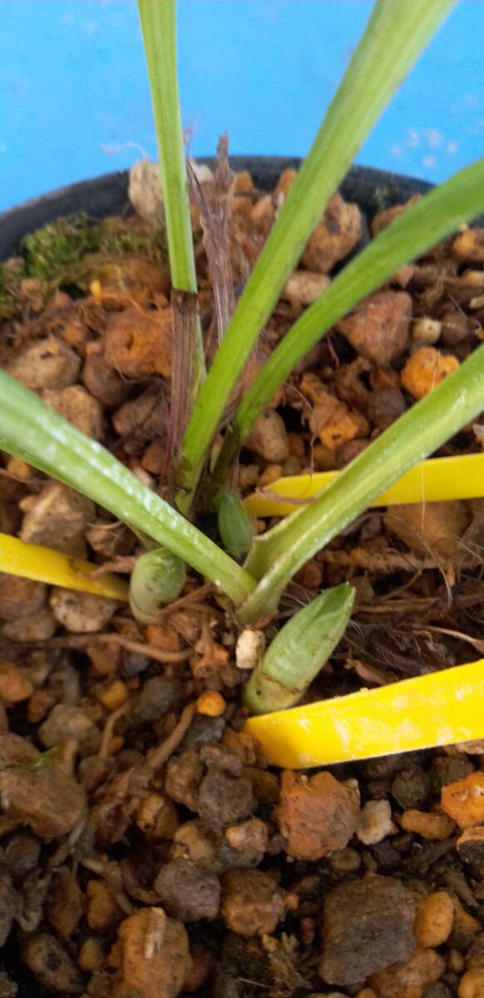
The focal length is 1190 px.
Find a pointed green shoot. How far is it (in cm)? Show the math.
Pixel: (299, 652)
Opposite edges: (253, 713), (349, 585)
Size in pixels = sqrt((349 - 253)**2 + (713 - 585)**2) = 160 px
Physical size ~ 2.6 cm
Distance from the camera = focal length * physical size / size in pixels = 1190 * 2.6 / 160 = 19.3 cm
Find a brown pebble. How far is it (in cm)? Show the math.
Pixel: (365, 929)
Opposite edges: (328, 983), (398, 880)
Size in pixels = sqrt((398 - 328)**2 + (983 - 880)**2) = 125 px
Physical size ~ 2.1 cm
Distance from the camera = focal length * physical size / size in pixels = 1190 * 2.1 / 125 = 20.0 cm
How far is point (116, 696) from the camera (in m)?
0.224
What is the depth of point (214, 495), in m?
0.217
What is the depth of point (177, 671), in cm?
22.6
